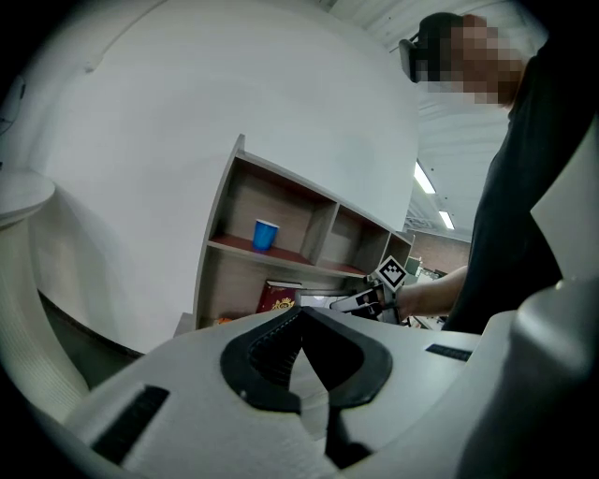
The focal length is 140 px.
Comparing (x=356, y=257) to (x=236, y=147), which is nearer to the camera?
(x=236, y=147)

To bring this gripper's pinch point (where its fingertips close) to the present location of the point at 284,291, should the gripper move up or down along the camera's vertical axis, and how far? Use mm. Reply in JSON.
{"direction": "down", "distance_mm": 140}

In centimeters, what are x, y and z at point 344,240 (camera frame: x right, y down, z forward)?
(20.7, 1.4, 62.9)

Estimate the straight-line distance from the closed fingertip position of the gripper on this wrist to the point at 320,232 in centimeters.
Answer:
35.3

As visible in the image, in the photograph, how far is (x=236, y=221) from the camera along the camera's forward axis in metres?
0.438

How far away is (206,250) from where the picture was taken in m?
0.307

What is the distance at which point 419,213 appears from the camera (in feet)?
12.027

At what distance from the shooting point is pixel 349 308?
0.936 feet

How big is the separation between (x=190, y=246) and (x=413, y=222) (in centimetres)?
578.3

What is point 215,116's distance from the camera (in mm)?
334

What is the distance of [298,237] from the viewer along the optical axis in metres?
0.537

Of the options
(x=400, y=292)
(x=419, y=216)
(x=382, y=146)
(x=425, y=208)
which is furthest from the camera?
(x=419, y=216)

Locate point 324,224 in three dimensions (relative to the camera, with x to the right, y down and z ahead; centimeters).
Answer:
(7.9, -4.4, 44.7)

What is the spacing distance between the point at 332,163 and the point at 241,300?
0.654 m

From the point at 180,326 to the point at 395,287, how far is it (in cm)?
64.5

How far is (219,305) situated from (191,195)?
405 mm

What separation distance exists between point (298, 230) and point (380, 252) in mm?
368

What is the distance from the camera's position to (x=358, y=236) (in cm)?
66.1

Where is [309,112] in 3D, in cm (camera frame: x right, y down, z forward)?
(3.8, -48.9, 44.4)

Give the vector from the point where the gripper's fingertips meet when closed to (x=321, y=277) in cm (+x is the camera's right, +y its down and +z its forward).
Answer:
(9.0, 12.5, 50.7)

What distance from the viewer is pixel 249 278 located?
490mm

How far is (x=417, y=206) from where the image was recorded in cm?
330.9

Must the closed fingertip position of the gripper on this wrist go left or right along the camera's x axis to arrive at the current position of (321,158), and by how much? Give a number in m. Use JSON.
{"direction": "right", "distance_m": 0.077}

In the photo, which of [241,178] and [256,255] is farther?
[241,178]

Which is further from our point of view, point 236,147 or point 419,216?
point 419,216

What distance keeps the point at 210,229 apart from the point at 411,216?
5515 mm

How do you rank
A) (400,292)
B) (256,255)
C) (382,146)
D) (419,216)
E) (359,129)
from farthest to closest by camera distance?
(419,216) > (382,146) > (359,129) > (256,255) > (400,292)
